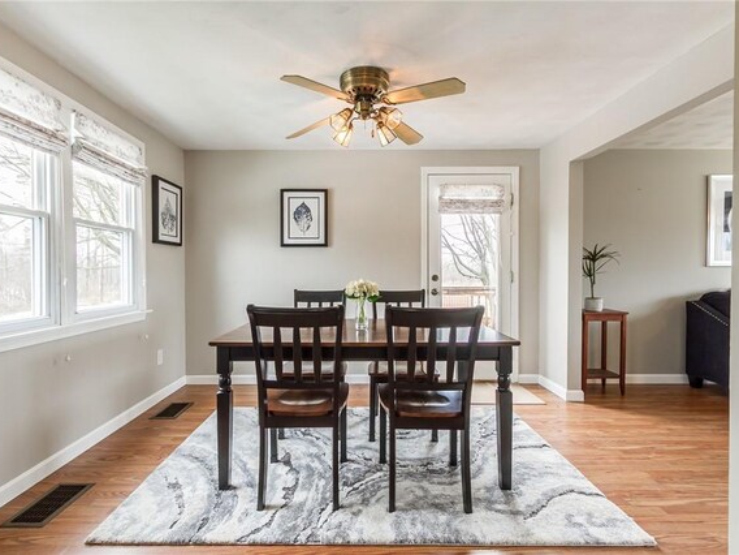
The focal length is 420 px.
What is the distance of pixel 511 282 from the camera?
4239 mm

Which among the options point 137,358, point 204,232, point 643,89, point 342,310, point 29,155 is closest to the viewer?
point 342,310

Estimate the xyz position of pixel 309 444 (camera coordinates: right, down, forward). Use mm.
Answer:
(-392, 1077, 2678)

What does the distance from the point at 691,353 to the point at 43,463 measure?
17.2 feet

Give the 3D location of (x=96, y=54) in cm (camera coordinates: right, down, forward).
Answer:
(-150, -122, 224)

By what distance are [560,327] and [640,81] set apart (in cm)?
204

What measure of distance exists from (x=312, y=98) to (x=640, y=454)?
3.11 metres

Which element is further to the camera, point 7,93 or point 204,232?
point 204,232

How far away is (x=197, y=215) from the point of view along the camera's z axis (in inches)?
162

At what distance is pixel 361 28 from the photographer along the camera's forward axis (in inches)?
79.3

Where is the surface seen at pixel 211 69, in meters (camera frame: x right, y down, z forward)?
(-0.93, -1.22, 2.42)

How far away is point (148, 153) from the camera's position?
3.42 metres

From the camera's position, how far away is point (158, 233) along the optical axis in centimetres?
350

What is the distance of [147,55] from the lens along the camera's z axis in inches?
88.6

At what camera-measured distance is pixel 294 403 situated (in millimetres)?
2032

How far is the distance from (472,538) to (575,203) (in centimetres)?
289

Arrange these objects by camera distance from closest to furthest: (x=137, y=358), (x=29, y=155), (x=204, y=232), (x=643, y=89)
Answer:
(x=29, y=155)
(x=643, y=89)
(x=137, y=358)
(x=204, y=232)

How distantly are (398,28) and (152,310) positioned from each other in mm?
2855

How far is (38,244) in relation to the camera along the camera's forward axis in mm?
2249

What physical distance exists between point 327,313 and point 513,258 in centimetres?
291

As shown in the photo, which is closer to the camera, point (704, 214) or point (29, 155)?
point (29, 155)

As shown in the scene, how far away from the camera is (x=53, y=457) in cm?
230

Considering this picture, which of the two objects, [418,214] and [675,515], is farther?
[418,214]
